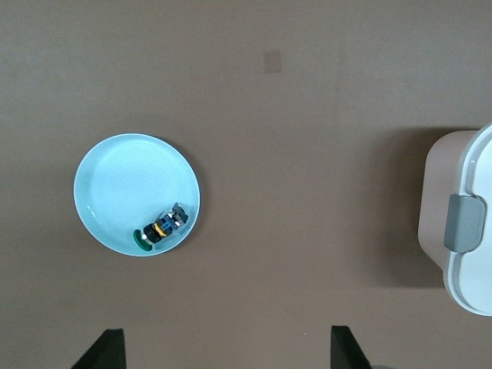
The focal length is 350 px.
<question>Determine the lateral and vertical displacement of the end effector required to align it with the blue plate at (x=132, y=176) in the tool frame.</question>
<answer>left 6.7 inches; up 2.7 inches</answer>
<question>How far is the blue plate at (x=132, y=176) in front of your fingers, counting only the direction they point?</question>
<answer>14.4 inches</answer>
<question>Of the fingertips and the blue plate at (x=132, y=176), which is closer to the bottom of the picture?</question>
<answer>the fingertips</answer>
